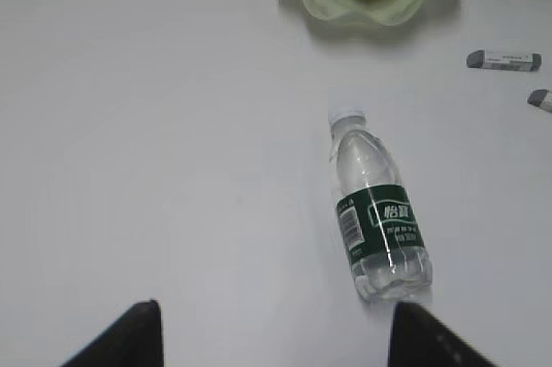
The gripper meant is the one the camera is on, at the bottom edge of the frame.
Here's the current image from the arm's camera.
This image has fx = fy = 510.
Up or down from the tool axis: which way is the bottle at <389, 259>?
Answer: Down.
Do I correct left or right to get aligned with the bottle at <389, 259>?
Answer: Right.
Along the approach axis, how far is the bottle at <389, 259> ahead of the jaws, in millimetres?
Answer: 240mm.
